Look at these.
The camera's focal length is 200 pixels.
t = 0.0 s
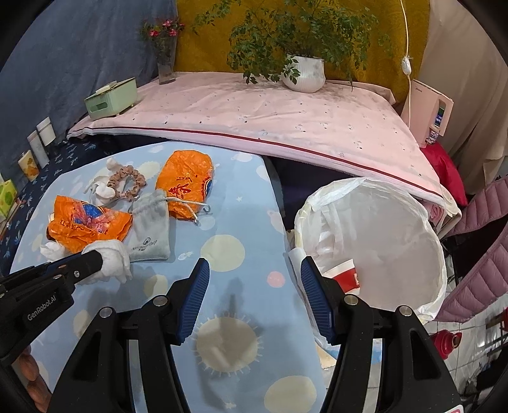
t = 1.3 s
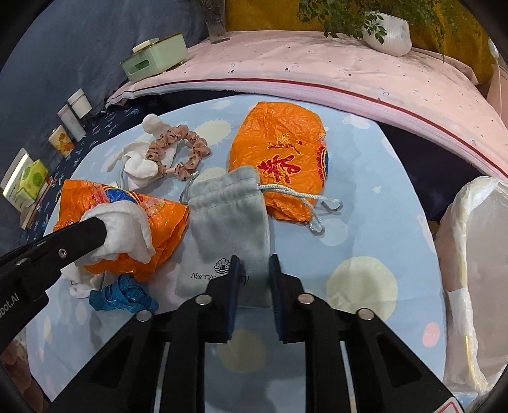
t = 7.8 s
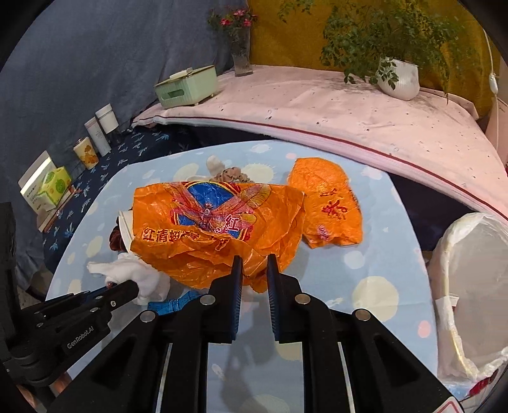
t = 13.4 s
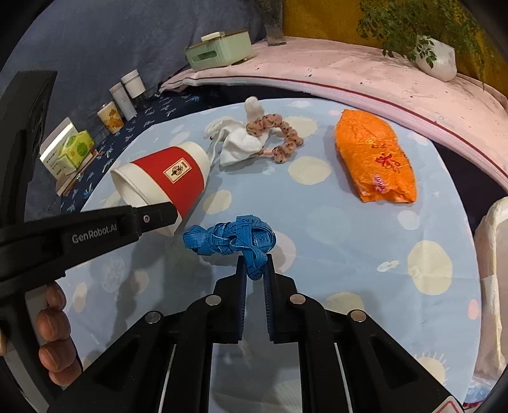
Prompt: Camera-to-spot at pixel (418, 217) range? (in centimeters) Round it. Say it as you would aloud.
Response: fourteen centimetres

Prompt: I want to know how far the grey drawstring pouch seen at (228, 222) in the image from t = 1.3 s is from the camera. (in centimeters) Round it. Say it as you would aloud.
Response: fourteen centimetres

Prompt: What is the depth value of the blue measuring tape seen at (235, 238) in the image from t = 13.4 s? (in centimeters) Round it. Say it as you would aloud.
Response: twelve centimetres

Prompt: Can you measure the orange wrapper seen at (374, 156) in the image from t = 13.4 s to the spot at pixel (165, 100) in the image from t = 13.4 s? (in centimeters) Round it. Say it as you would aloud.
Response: eighty-one centimetres

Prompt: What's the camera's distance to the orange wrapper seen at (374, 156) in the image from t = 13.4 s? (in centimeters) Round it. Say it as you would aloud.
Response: sixteen centimetres

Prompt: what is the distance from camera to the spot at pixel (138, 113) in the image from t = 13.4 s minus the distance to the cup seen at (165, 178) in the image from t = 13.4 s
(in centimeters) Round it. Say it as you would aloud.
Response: fifty-four centimetres

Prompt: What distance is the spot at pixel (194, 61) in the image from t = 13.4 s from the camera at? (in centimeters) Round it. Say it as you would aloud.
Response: forty-nine centimetres

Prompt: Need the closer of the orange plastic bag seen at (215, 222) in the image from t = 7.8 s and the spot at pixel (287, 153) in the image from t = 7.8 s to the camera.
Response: the orange plastic bag seen at (215, 222) in the image from t = 7.8 s

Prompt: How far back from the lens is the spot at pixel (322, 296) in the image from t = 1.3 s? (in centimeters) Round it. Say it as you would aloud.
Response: twelve centimetres

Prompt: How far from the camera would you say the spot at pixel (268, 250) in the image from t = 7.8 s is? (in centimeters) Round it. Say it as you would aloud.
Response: thirteen centimetres

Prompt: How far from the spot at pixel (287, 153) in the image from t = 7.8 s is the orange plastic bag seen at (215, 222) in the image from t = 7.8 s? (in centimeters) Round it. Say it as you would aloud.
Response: twenty-four centimetres

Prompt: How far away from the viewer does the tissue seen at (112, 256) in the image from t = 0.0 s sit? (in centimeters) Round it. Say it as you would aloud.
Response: fourteen centimetres

